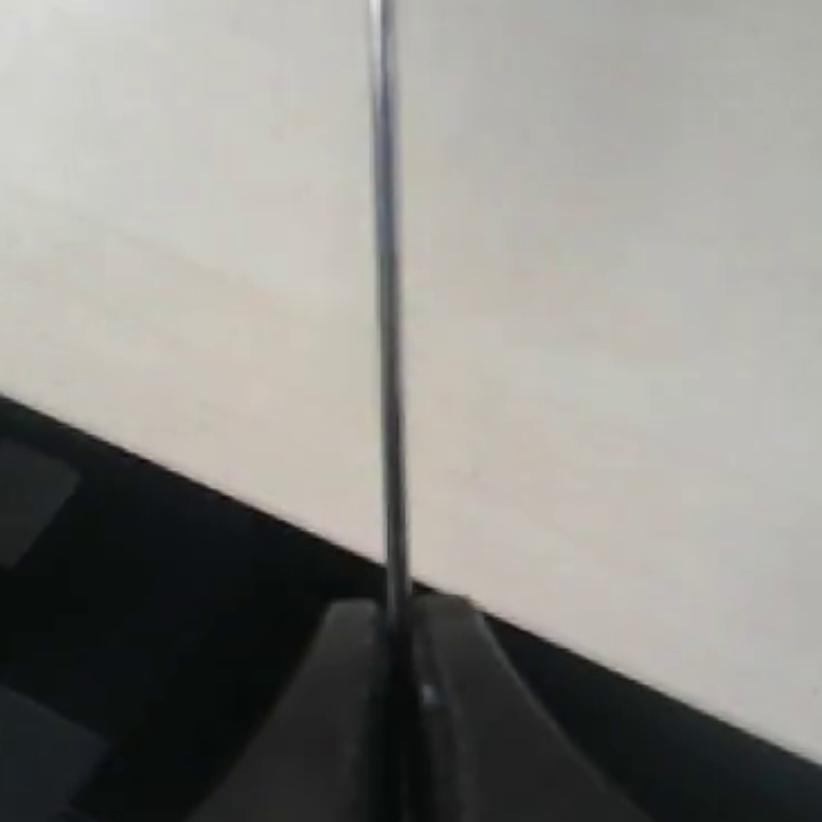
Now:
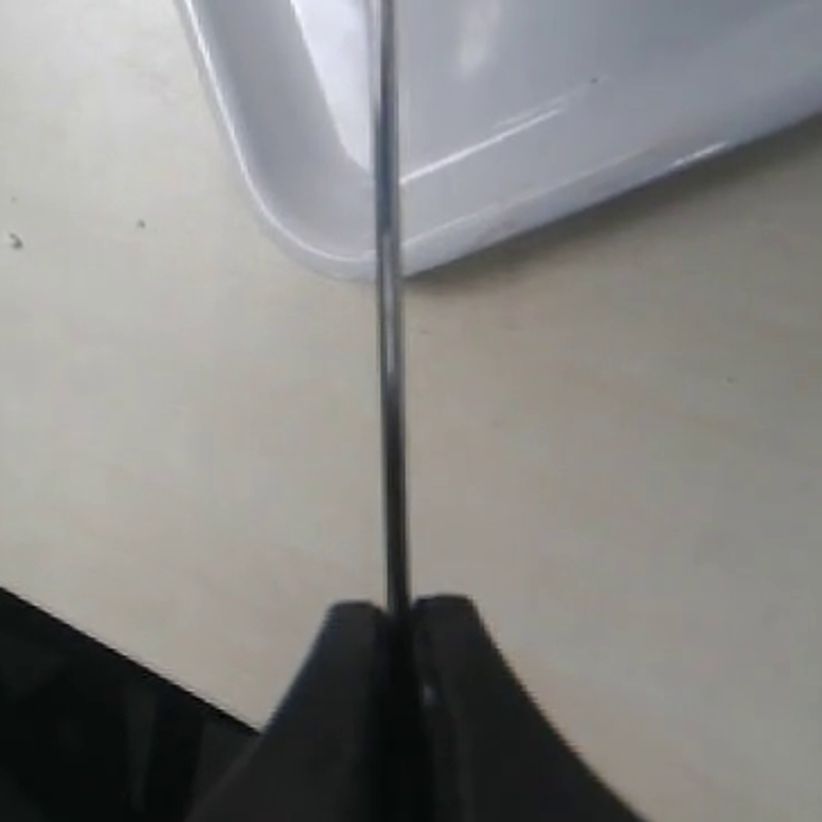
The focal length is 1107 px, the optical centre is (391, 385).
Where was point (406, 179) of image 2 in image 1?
out of view
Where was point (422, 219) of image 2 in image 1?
out of view
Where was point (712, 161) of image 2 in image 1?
out of view
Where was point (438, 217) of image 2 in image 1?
out of view
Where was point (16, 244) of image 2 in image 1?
out of view
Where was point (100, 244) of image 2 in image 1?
out of view
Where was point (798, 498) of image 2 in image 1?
[546, 99]
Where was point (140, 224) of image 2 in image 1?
out of view
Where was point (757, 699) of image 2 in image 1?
[504, 315]
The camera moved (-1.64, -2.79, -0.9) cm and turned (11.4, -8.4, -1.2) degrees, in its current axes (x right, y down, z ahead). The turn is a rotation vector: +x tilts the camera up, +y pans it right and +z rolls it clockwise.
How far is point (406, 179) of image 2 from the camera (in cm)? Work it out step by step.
Same point in image 1: out of view, so can't triangulate
Depth by eye ≈ 21.0 cm
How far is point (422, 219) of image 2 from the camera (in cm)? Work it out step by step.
Same point in image 1: out of view, so can't triangulate
Depth by eye ≈ 20.3 cm
